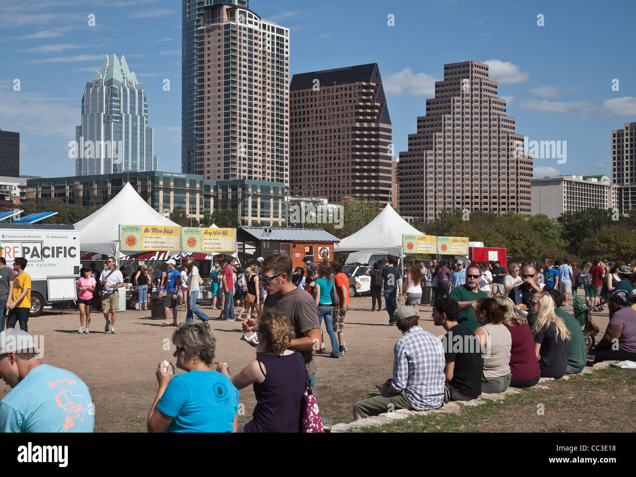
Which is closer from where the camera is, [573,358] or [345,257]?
[573,358]

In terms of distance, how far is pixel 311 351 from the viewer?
5672 millimetres

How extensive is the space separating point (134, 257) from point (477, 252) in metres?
25.1

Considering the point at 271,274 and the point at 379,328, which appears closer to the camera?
the point at 271,274

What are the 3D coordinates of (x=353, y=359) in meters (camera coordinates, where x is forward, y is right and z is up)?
(11.68, 0.69, -2.35)

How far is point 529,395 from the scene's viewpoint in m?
7.70

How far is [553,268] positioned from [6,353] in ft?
72.6

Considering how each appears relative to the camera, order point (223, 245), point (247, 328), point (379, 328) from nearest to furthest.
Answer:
point (247, 328)
point (379, 328)
point (223, 245)

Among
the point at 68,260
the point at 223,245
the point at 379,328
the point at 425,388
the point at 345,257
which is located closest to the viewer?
the point at 425,388

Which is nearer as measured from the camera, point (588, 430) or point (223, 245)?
point (588, 430)

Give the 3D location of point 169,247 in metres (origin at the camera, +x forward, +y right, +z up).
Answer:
(23.93, -5.90, -0.35)

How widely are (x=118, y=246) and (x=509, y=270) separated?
14219mm

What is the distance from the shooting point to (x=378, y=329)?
55.5 feet

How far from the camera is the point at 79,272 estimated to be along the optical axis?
21.4 m

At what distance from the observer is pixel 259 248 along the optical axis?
28947 millimetres

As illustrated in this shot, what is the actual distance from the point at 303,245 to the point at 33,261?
14710mm

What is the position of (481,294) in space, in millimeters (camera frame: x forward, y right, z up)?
(9247, 2510, -864)

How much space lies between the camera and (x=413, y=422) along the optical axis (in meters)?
6.18

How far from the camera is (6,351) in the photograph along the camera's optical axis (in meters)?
3.59

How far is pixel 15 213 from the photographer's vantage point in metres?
22.1

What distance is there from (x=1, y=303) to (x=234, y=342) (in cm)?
504

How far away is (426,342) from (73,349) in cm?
919
